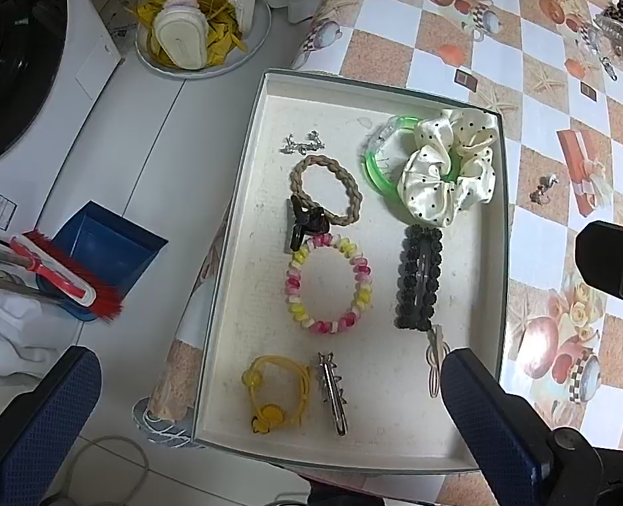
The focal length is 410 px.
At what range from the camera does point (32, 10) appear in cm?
55.2

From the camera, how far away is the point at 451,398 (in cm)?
10.2

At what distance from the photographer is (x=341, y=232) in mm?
314

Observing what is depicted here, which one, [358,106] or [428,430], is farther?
[358,106]

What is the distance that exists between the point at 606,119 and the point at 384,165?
301mm

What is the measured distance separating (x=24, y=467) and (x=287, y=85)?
327 mm

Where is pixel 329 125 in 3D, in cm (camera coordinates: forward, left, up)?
(33.6, -1.6, 10.7)

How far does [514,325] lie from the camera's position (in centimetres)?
31.3

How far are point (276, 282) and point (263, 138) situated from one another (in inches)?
4.75

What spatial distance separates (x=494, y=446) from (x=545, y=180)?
342 millimetres

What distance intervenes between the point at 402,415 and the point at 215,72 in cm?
96.1

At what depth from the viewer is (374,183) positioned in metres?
0.325

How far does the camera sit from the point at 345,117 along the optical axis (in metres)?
0.339

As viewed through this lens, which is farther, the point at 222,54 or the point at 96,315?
the point at 222,54

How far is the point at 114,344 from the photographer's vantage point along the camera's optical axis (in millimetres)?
824

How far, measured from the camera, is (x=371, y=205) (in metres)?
0.321

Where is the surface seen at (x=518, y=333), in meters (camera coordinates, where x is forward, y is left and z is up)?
(0.312, -0.176, -0.069)

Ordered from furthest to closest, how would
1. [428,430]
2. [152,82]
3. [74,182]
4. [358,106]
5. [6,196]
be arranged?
[152,82], [74,182], [6,196], [358,106], [428,430]

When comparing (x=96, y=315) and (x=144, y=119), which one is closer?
(x=96, y=315)

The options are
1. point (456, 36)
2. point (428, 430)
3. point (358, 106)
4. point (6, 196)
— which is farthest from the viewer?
point (6, 196)

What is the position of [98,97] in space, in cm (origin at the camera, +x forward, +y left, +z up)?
(95.3, 57.4, 42.3)

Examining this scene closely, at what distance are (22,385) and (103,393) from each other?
189mm

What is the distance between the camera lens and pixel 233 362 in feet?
0.953
